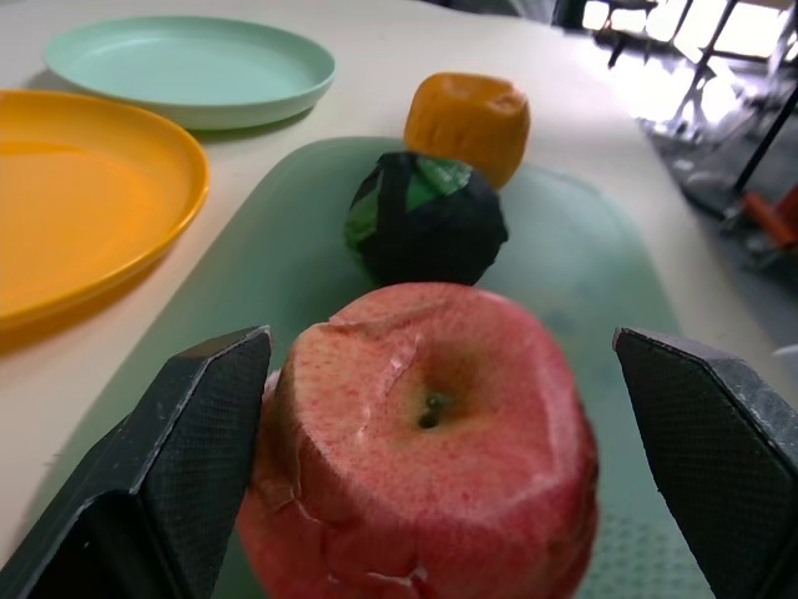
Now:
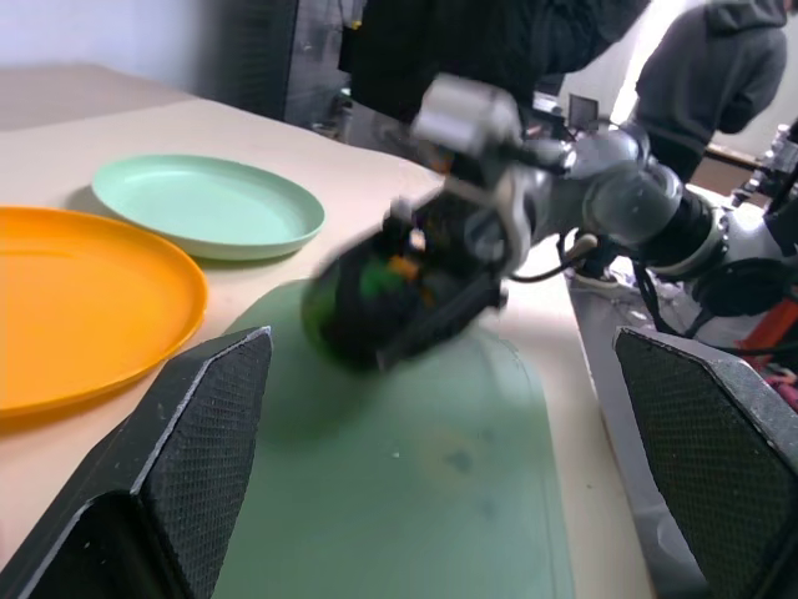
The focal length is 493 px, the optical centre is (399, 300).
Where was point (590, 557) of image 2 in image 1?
hidden
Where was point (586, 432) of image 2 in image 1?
[699, 270]
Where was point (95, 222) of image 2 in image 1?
[56, 102]
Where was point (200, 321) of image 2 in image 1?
[202, 199]
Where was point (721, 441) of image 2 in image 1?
on the gripper
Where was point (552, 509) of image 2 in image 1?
hidden
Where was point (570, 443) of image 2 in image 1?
[683, 285]
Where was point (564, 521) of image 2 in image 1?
hidden
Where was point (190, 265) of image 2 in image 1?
[181, 135]
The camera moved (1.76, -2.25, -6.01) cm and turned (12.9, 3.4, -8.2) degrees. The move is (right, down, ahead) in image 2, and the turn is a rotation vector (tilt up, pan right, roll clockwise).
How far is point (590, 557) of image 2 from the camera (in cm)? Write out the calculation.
Match in image 1: hidden, so can't triangulate
Depth by eye ≈ 24.1 cm
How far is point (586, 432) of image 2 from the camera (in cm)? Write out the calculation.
Match in image 1: (699, 270)
Lens distortion: small
With the camera's turn undone = (699, 270) rotated by (-12.9, -3.4, 8.2) degrees = (659, 421)
Disparity in x = 659 − 586 = 73 px
Pixels from centre = 659 − 399 = 260 px
Depth = (focal length × move right − pixels from centre × move ahead) / disparity = (493 × 1.76 − 260 × (-6.01)) / 73 = (867.68 − (-1562.6)) / 73 = 2430.28 / 73 = 33.3 cm
